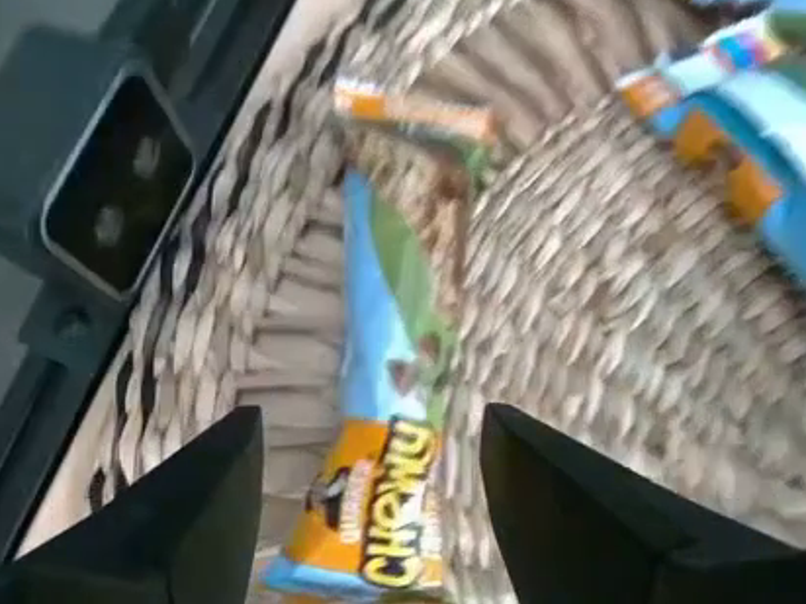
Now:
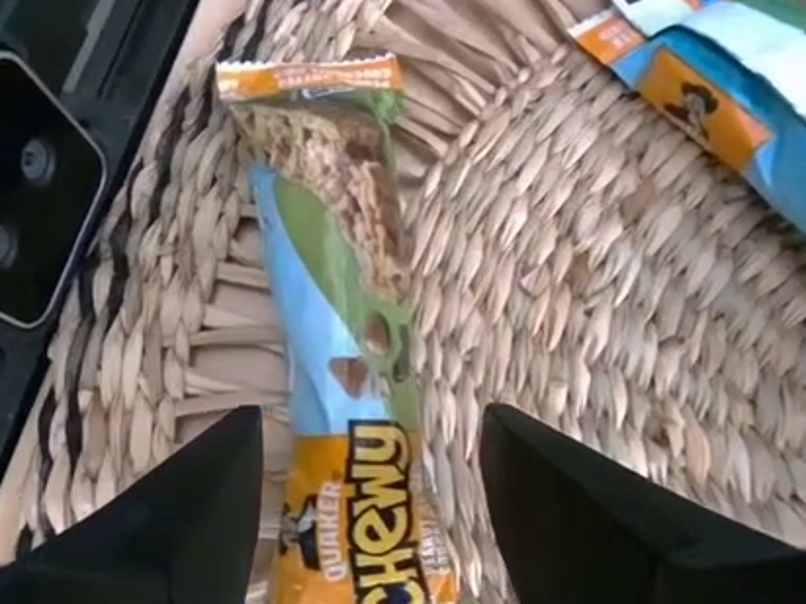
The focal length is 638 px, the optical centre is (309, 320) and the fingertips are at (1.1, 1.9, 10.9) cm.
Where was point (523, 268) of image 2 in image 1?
[553, 289]
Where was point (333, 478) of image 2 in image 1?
[368, 458]
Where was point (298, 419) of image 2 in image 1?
[348, 401]
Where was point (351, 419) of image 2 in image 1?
[394, 413]
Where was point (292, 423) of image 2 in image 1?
[340, 404]
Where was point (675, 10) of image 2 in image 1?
[710, 75]
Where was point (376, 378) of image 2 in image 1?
[422, 385]
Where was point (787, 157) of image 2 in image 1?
[794, 215]
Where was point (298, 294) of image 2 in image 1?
[370, 301]
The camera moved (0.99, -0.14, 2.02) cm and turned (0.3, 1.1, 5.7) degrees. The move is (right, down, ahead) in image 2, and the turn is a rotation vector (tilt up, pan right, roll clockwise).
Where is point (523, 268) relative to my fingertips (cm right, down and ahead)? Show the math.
Match in image 1: (553, 289)
Lens distortion: small, but the point shifts too little to triangulate reliably
Depth ≈ 14.0 cm
Right of the camera = (x - centre x) · depth / focal length = (523 - 309) · 14.0 / 638 = 4.7 cm
Down from the camera = (y - centre y) · depth / focal length = (268 - 320) · 14.0 / 638 = -1.1 cm
From the fingertips = (right, down, depth) - fingertips = (4.7, -1.1, 14.0) - (1.1, 1.9, 10.9) = (3.6, -3.0, 3.1) cm
Would closing now pinch that exact spot? no
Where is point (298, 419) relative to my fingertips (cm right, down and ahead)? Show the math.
Match in image 1: (348, 401)
Lens distortion: small
Without the rotation = (348, 401) rotated by (-0.3, -1.1, -5.7) degrees = (344, 401)
Parallax in x = 344 - 298 = 46 px
Pixels from centre = 344 - 309 = 35 px
Depth = (focal length · move right - pixels from centre · move ahead) / parallax = (638 · 0.99 - 35 · 2.02) / 46 = (631.62 - 70.7) / 46 = 560.92 / 46 = 12.2 cm
Right of the camera = (x - centre x) · depth / focal length = (298 - 309) · 12.2 / 638 = -0.2 cm
Down from the camera = (y - centre y) · depth / focal length = (419 - 320) · 12.2 / 638 = 1.9 cm
From the fingertips = (right, down, depth) - fingertips = (-0.2, 1.9, 12.2) - (1.1, 1.9, 10.9) = (-1.3, 0.0, 1.3) cm
Would closing now pinch that exact spot? maybe
